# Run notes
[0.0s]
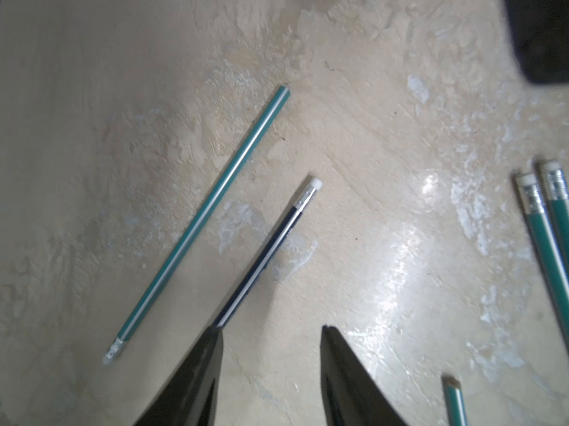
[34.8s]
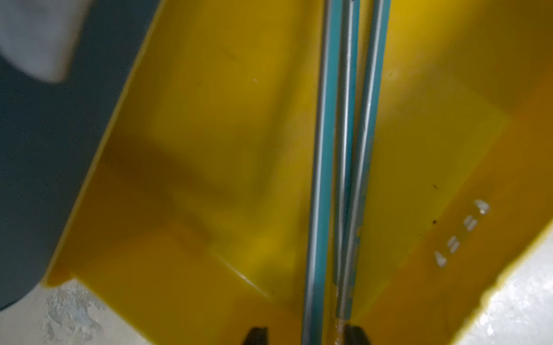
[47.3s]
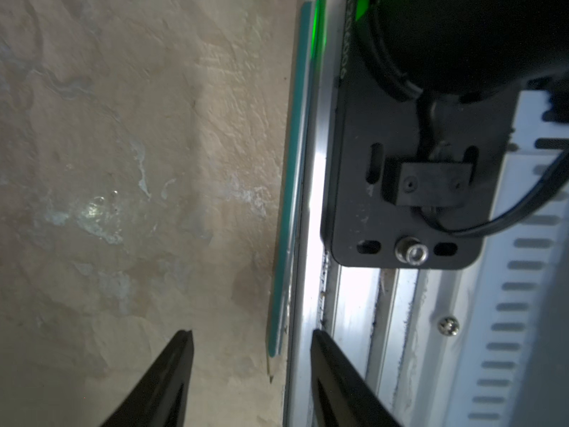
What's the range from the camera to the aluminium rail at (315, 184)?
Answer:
The aluminium rail at (315, 184) sits about 11.1 centimetres away.
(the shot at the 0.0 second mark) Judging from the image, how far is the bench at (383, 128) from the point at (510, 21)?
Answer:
Roughly 8.2 centimetres in a straight line.
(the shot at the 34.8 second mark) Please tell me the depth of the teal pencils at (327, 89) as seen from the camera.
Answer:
Around 12.0 centimetres.
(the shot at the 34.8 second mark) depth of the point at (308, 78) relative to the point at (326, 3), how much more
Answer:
Looks like 2.2 centimetres.
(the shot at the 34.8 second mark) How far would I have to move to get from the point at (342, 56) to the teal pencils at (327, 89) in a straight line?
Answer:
Around 2.1 centimetres.
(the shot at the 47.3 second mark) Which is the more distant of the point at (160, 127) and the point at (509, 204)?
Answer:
The point at (509, 204) is the farther one.
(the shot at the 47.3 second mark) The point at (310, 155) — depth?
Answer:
It's roughly 10.7 centimetres from the lens.
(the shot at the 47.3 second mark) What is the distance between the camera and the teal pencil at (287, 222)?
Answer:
11.3 centimetres, roughly.
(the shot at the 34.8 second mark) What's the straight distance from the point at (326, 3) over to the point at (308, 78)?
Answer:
Roughly 3.2 centimetres.
